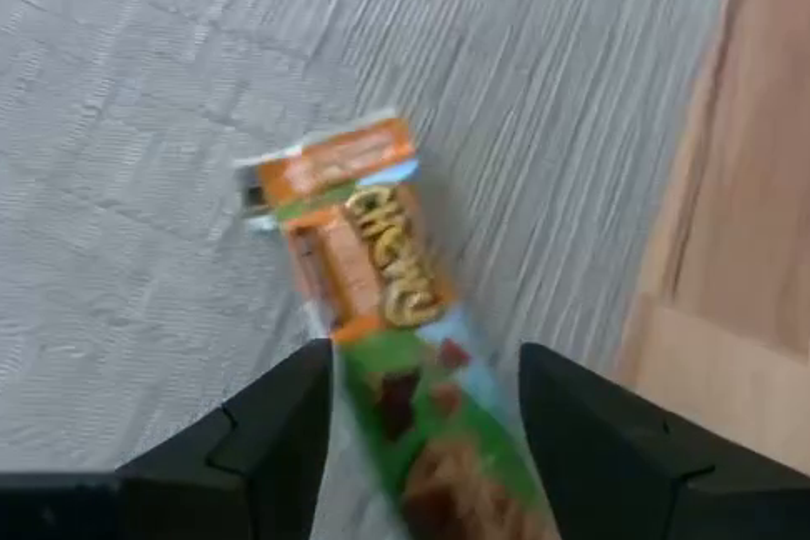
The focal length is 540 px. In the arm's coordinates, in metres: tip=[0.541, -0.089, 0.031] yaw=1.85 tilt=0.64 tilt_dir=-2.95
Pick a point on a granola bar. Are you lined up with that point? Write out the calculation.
Granola bar: at (380, 305)
Where the gripper would land if lowered straight down: (434, 371)
Offset right in the image ~ -0.011 m
Offset up in the image ~ 0.013 m
Image right, in the arm's axes = (cos(yaw), sin(yaw)) = (cos(1.85), sin(1.85)) = (-0.276, 0.961)
Image up, in the arm's axes = (-sin(yaw), cos(yaw)) = (-0.961, -0.276)
Move = offset right * image right + offset up * image up = -0.011 * (-0.276, 0.961) + 0.013 * (-0.961, -0.276) = (-0.009, -0.014) m
Target = tip + move = (0.541, -0.089) + (-0.009, -0.014) = (0.532, -0.103) m
Distance to move = sqrt((-0.009)**2 + (-0.014)**2) = 0.017 m
Lined up (within 0.02 m)? 0.017 < 0.02, so yes
